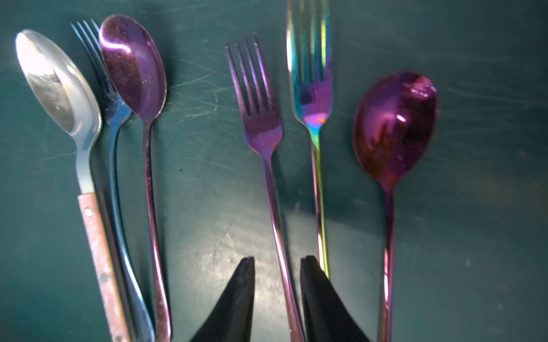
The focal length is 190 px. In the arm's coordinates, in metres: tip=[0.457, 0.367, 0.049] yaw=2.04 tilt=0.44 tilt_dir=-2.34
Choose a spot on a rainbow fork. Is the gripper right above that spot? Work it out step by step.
Rainbow fork: at (314, 97)
Where the gripper would land: (288, 246)
Offset right in the image ~ 0.015 m
Offset up in the image ~ 0.088 m
Image right, in the arm's axes = (cos(yaw), sin(yaw)) = (cos(2.04), sin(2.04)) = (-0.452, 0.892)
Image up, in the arm's axes = (-sin(yaw), cos(yaw)) = (-0.892, -0.452)
Move = offset right * image right + offset up * image up = 0.015 * (-0.452, 0.892) + 0.088 * (-0.892, -0.452) = (-0.085, -0.026) m
Target = tip + move = (0.457, 0.367) + (-0.085, -0.026) = (0.372, 0.341) m
Distance to move = sqrt((-0.085)**2 + (-0.026)**2) = 0.089 m
Lined up (within 0.02 m)? 0.089 >= 0.02, so no
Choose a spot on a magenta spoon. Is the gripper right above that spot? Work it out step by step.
Magenta spoon: at (394, 127)
Where the gripper would land: (288, 246)
Offset right in the image ~ 0.052 m
Offset up in the image ~ 0.068 m
Image right, in the arm's axes = (cos(yaw), sin(yaw)) = (cos(2.04), sin(2.04)) = (-0.452, 0.892)
Image up, in the arm's axes = (-sin(yaw), cos(yaw)) = (-0.892, -0.452)
Move = offset right * image right + offset up * image up = 0.052 * (-0.452, 0.892) + 0.068 * (-0.892, -0.452) = (-0.084, 0.016) m
Target = tip + move = (0.457, 0.367) + (-0.084, 0.016) = (0.373, 0.383) m
Distance to move = sqrt((-0.084)**2 + 0.016**2) = 0.086 m
Lined up (within 0.02 m)? 0.086 >= 0.02, so no
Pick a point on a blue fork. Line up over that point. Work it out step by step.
Blue fork: at (114, 109)
Where the gripper would land: (288, 246)
Offset right in the image ~ -0.118 m
Offset up in the image ~ 0.085 m
Image right, in the arm's axes = (cos(yaw), sin(yaw)) = (cos(2.04), sin(2.04)) = (-0.452, 0.892)
Image up, in the arm's axes = (-sin(yaw), cos(yaw)) = (-0.892, -0.452)
Move = offset right * image right + offset up * image up = -0.118 * (-0.452, 0.892) + 0.085 * (-0.892, -0.452) = (-0.022, -0.144) m
Target = tip + move = (0.457, 0.367) + (-0.022, -0.144) = (0.435, 0.223) m
Distance to move = sqrt((-0.022)**2 + (-0.144)**2) = 0.146 m
Lined up before moving (within 0.02 m)? 0.146 >= 0.02, so no
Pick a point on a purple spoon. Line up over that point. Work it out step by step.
Purple spoon: at (134, 68)
Where the gripper would land: (288, 246)
Offset right in the image ~ -0.089 m
Offset up in the image ~ 0.102 m
Image right, in the arm's axes = (cos(yaw), sin(yaw)) = (cos(2.04), sin(2.04)) = (-0.452, 0.892)
Image up, in the arm's axes = (-sin(yaw), cos(yaw)) = (-0.892, -0.452)
Move = offset right * image right + offset up * image up = -0.089 * (-0.452, 0.892) + 0.102 * (-0.892, -0.452) = (-0.051, -0.125) m
Target = tip + move = (0.457, 0.367) + (-0.051, -0.125) = (0.406, 0.242) m
Distance to move = sqrt((-0.051)**2 + (-0.125)**2) = 0.135 m
Lined up before moving (within 0.02 m)? 0.135 >= 0.02, so no
